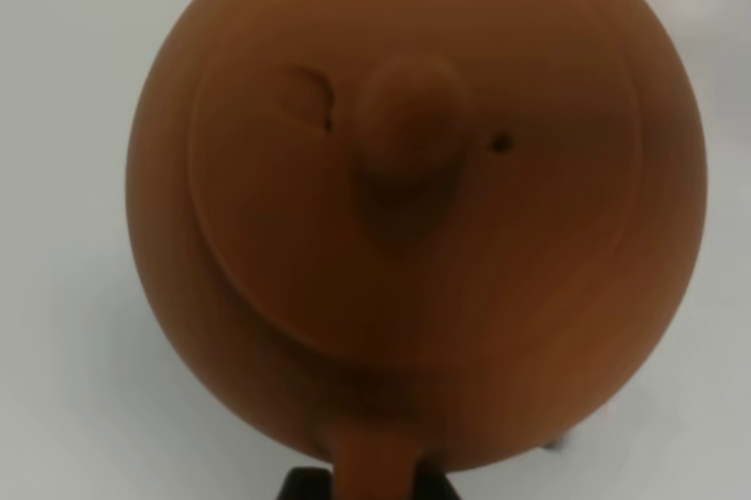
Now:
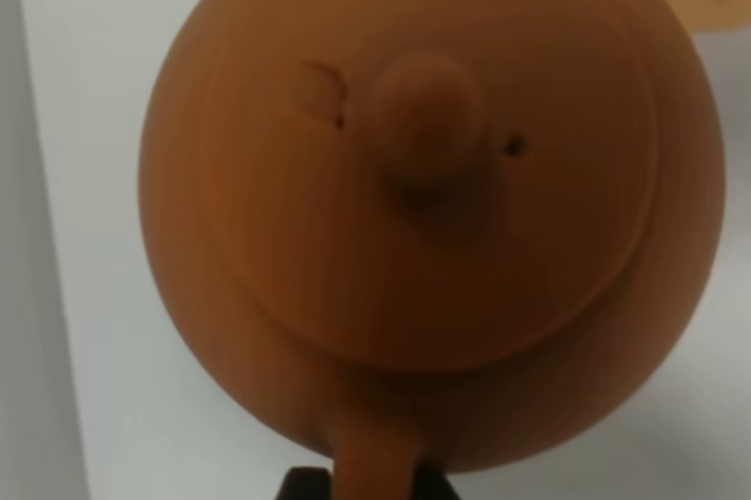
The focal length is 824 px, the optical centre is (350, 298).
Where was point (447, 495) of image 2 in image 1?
on the gripper
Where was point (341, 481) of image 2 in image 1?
on the gripper
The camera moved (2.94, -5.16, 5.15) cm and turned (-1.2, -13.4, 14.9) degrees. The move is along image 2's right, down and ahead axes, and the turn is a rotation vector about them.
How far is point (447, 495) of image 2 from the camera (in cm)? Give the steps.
Match in image 1: it moves with the camera, so can't triangulate
Estimated depth ≈ 11.1 cm
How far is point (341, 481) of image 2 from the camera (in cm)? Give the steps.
Match in image 1: it moves with the camera, so can't triangulate
Estimated depth ≈ 10.0 cm
